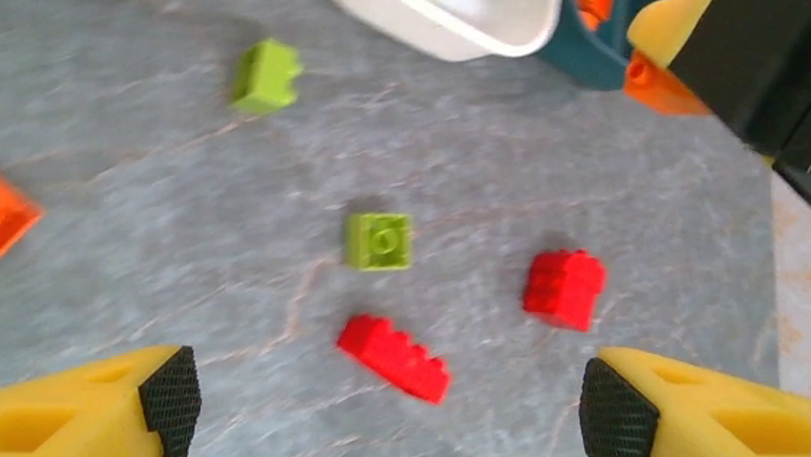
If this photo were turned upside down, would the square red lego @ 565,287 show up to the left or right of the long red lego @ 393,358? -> left
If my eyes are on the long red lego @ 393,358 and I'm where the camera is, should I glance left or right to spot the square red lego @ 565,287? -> right
